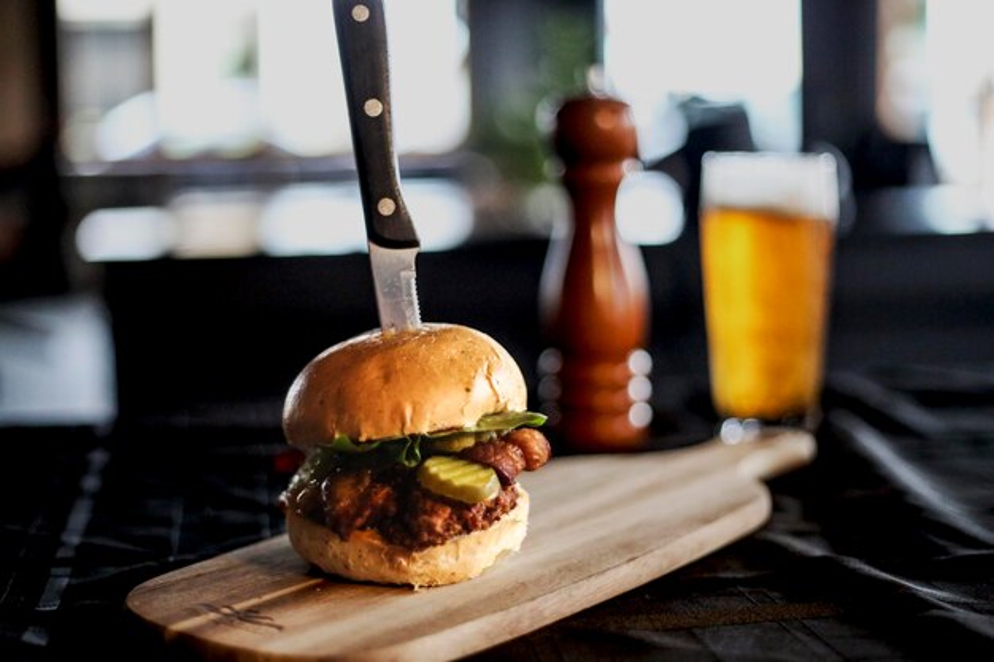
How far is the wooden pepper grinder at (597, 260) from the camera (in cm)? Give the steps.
Edge pixels: (590, 95), (597, 451)
Actual size ~ 18.4 cm
Size in the image = sqrt((597 - 590)**2 + (451 - 95)**2) = 356 px
Focal length ~ 1870 px
Distance = focal length * actual size / size in the image = 1870 * 18.4 / 356 = 96.7 cm
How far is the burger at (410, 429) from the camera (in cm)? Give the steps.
Edge pixels: (289, 444), (550, 446)
Actual size ~ 10.2 cm
Size in the image = sqrt((550 - 289)**2 + (446 - 444)**2) = 261 px
Distance = focal length * actual size / size in the image = 1870 * 10.2 / 261 = 73.1 cm
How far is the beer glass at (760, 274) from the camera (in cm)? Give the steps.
Edge pixels: (769, 153), (769, 424)
Actual size ~ 14.6 cm
Size in the image = 424 - 153 = 271 px
Distance = focal length * actual size / size in the image = 1870 * 14.6 / 271 = 100.7 cm
